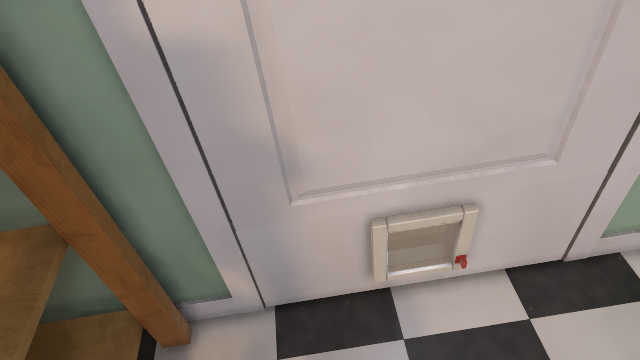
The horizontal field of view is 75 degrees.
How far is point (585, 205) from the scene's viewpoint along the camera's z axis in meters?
0.929

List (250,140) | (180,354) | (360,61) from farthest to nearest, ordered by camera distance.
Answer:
1. (180,354)
2. (250,140)
3. (360,61)

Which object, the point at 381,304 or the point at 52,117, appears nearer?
the point at 52,117

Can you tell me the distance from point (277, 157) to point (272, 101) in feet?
0.365

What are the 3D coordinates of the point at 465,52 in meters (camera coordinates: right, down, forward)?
(0.218, -0.191, 0.624)

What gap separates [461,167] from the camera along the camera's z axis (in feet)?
2.625

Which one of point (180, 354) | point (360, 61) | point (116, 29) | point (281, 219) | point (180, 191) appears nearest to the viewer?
point (116, 29)

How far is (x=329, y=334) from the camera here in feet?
3.345

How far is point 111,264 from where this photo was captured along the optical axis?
780 mm

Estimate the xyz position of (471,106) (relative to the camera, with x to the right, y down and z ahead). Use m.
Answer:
(0.254, -0.123, 0.697)

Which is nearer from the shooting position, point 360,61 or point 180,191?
point 360,61

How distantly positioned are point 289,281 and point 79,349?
480 mm

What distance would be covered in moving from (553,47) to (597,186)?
1.330 feet

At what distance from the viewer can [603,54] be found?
0.654m

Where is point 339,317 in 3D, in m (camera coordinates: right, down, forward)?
(0.049, 0.346, 1.048)

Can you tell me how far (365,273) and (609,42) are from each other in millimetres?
671

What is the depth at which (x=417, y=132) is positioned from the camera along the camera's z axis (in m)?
0.723

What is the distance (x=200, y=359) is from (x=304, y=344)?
25.5cm

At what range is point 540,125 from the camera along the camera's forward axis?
0.745m

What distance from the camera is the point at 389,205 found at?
0.850m

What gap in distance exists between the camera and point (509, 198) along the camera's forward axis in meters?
0.880

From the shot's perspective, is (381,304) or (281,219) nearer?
(281,219)

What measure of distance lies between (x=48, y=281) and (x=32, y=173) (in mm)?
178
